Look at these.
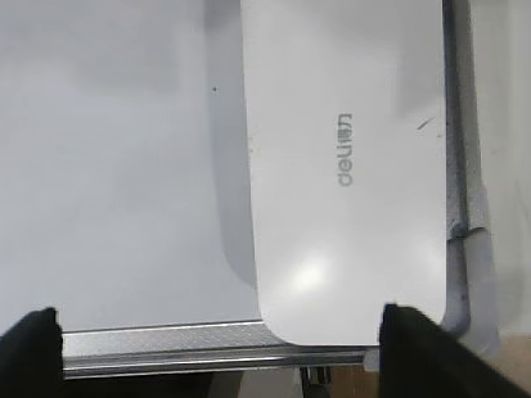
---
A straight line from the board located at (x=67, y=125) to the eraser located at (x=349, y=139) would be 116 millimetres long.
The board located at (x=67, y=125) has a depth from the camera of 253 millimetres.
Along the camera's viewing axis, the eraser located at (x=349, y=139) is 211 millimetres out.
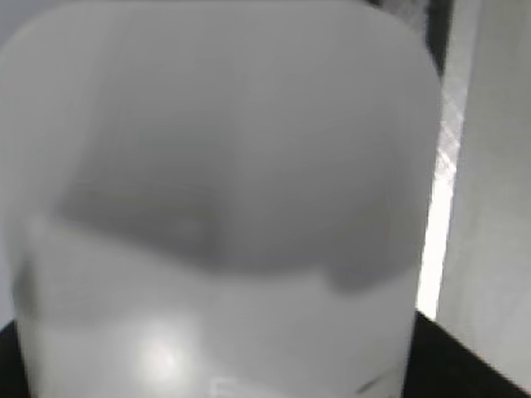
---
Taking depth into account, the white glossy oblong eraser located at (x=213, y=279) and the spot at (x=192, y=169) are 17 millimetres apart.
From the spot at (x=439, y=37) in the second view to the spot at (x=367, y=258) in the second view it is 50 millimetres.
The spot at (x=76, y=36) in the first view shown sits 248 millimetres from the camera.
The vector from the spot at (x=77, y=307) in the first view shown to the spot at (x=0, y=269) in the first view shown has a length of 37 millimetres.
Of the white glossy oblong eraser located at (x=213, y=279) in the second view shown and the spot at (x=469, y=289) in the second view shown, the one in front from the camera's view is the white glossy oblong eraser located at (x=213, y=279) in the second view shown.
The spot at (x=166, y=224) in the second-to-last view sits 254 millimetres from the camera.
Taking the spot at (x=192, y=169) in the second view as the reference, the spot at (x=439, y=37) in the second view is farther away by 34 millimetres.
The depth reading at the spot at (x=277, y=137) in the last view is 90 millimetres.
